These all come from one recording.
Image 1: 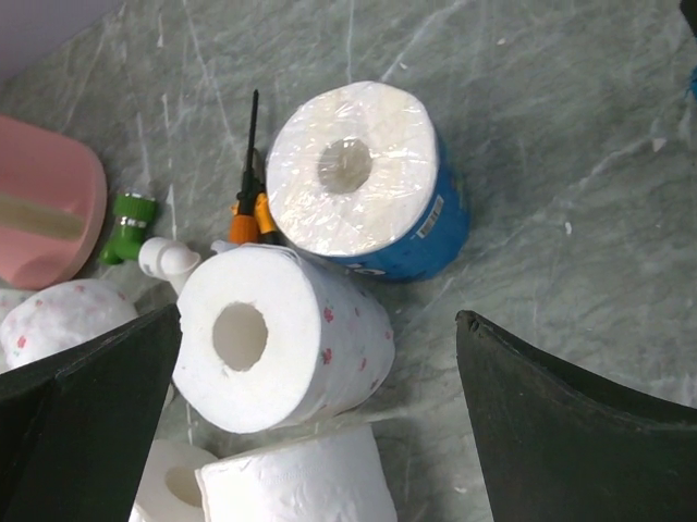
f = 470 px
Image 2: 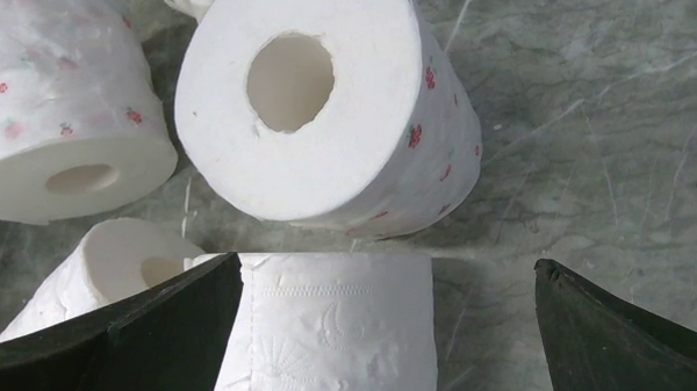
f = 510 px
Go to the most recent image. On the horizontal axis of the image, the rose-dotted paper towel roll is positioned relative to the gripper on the left.
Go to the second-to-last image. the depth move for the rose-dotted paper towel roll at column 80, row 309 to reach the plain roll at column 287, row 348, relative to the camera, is closer
